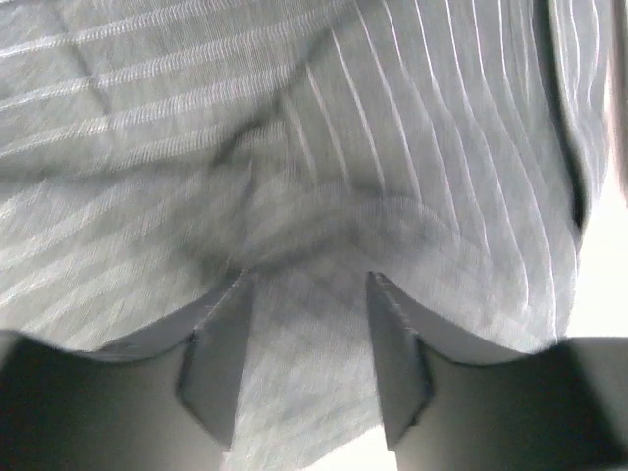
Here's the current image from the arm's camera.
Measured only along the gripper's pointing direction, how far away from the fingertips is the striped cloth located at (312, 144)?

Approx. 3.7 cm.

